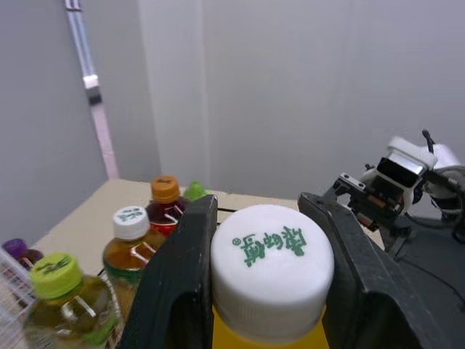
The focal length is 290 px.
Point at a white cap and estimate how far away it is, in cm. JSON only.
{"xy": [273, 259], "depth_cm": 6.7}
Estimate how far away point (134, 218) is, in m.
0.249
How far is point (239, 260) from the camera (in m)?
0.068
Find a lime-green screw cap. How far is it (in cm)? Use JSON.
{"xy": [55, 274], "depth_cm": 20.8}
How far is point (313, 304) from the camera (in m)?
0.064
